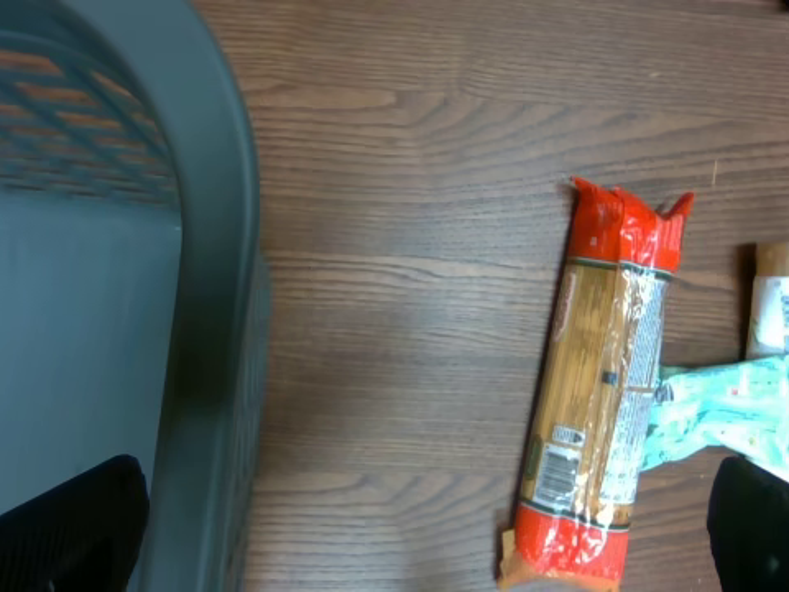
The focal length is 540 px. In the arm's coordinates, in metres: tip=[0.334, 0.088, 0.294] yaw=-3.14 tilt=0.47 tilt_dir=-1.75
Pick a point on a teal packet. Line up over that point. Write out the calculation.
Teal packet: at (725, 405)
Spot straight below the gripper: (379, 344)
Offset right in the image ~ 0.250 m
Offset up in the image ~ -0.040 m
Image right, in the arm's axes = (cos(yaw), sin(yaw)) = (cos(-3.14), sin(-3.14)) = (-1.000, -0.002)
Image up, in the arm's axes = (-sin(yaw), cos(yaw)) = (0.002, -1.000)
Move = offset right * image right + offset up * image up = 0.250 * (-1.000, -0.002) + (-0.040) * (0.002, -1.000) = (-0.250, 0.040) m
Goal = tip + move = (0.334, 0.088) + (-0.250, 0.040) = (0.084, 0.128) m
Distance to move = sqrt((-0.250)**2 + 0.040**2) = 0.253 m
Already lined up (within 0.02 m)? 0.253 >= 0.02, so no
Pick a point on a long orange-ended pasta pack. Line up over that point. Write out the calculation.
Long orange-ended pasta pack: at (566, 543)
Spot straight below the gripper: (379, 344)
Offset right in the image ~ 0.133 m
Offset up in the image ~ -0.138 m
Image right, in the arm's axes = (cos(yaw), sin(yaw)) = (cos(-3.14), sin(-3.14)) = (-1.000, -0.002)
Image up, in the arm's axes = (-sin(yaw), cos(yaw)) = (0.002, -1.000)
Move = offset right * image right + offset up * image up = 0.133 * (-1.000, -0.002) + (-0.138) * (0.002, -1.000) = (-0.133, 0.138) m
Goal = tip + move = (0.334, 0.088) + (-0.133, 0.138) = (0.201, 0.226) m
Distance to move = sqrt((-0.133)**2 + 0.138**2) = 0.192 m
Already lined up (within 0.02 m)? 0.192 >= 0.02, so no
